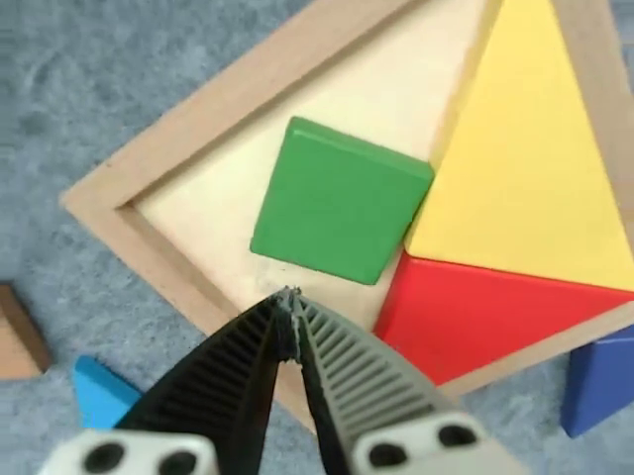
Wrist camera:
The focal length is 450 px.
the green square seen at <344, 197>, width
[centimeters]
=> 3.5 centimeters
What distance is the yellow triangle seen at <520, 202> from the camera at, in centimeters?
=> 10.8 centimeters
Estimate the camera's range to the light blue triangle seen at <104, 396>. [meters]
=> 0.146 meters
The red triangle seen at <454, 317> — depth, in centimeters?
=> 12.7 centimeters
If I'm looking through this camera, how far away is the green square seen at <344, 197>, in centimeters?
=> 10.6 centimeters
